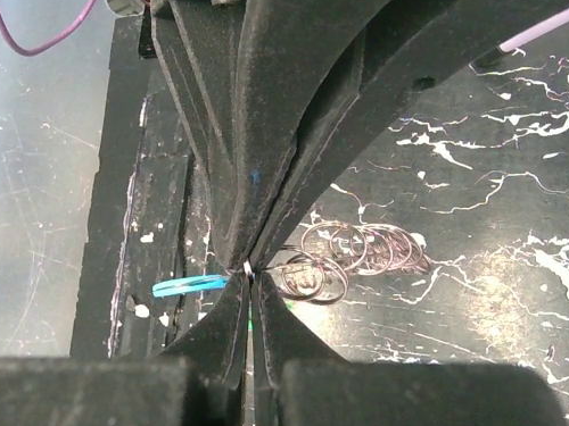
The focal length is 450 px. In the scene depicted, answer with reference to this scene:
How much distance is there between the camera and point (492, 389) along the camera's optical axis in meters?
0.033

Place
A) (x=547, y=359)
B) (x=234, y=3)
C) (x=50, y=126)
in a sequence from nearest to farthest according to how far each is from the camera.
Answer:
1. (x=234, y=3)
2. (x=547, y=359)
3. (x=50, y=126)

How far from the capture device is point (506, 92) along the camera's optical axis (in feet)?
1.236

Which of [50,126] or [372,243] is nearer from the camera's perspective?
[372,243]

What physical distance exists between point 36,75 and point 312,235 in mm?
426

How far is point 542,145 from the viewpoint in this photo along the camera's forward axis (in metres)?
0.362

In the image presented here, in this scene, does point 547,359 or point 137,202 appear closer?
point 547,359

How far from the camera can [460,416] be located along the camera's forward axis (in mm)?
32

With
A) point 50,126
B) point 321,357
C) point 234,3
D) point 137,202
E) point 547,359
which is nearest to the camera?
point 321,357

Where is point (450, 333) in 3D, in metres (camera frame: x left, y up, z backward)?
(-0.131, -0.096, -0.360)

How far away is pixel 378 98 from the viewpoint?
92 mm

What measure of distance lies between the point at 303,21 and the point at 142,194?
43.9cm

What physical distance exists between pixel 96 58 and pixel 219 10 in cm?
49.1

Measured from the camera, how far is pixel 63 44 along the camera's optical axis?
55.2 cm

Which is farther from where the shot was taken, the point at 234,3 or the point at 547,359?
the point at 547,359

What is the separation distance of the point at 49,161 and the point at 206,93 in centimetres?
49.5

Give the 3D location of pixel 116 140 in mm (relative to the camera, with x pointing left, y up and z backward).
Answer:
(191, 83, -498)

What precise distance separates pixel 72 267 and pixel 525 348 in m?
0.449

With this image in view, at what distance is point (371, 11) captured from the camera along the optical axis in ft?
0.223

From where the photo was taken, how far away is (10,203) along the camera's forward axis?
1.765ft

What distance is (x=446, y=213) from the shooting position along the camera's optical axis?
37.6 cm

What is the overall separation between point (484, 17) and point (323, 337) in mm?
347

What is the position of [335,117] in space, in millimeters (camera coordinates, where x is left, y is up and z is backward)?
(-10, 20, -94)
